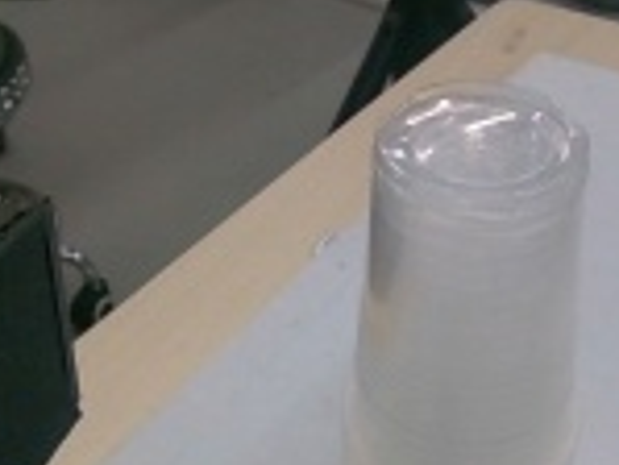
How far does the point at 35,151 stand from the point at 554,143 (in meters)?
1.613

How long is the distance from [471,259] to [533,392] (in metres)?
0.050

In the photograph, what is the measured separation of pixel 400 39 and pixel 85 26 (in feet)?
3.050

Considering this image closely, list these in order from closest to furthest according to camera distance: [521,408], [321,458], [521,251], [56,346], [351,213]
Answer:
1. [56,346]
2. [521,251]
3. [521,408]
4. [321,458]
5. [351,213]

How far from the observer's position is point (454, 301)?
202 mm

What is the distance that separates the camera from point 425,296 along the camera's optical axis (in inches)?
8.12

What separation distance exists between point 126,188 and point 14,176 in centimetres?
20.4

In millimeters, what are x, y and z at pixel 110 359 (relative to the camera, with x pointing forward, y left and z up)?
(440, 92, -60)

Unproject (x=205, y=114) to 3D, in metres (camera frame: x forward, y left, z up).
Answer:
(1.792, 0.196, 0.231)

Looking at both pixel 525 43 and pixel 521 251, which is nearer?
pixel 521 251

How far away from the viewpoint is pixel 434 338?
0.211 metres

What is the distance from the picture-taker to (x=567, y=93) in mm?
571

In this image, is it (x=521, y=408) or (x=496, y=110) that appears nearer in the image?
(x=496, y=110)

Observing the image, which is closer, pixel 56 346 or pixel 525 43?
pixel 56 346

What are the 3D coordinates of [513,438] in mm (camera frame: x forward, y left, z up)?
(230, -53, -53)

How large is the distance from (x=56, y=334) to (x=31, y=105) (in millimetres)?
1837

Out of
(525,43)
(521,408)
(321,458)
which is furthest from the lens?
(525,43)

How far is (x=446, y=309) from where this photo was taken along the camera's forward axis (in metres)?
0.204

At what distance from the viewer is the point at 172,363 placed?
0.434m

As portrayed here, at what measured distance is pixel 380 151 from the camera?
0.201 metres

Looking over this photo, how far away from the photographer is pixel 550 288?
20.5cm

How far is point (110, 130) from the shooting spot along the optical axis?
69.22 inches

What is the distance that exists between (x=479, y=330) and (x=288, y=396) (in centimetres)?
19.4
